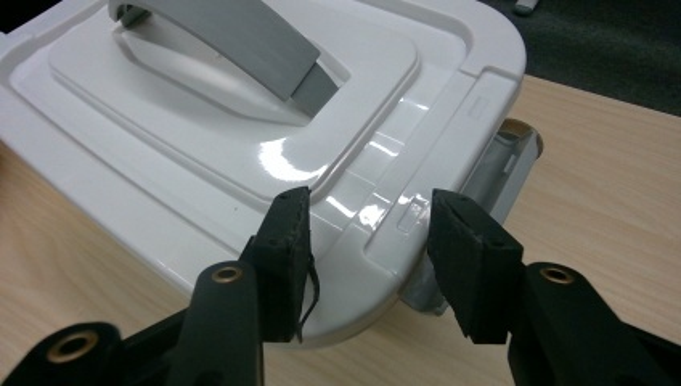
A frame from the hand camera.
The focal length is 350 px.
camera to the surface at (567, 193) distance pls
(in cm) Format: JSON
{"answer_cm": 25.8}
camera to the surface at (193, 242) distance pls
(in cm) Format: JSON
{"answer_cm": 10.8}
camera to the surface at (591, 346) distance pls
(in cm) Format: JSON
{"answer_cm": 5.0}
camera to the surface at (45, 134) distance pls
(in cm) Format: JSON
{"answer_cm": 15.2}
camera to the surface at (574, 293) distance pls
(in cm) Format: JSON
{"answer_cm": 6.2}
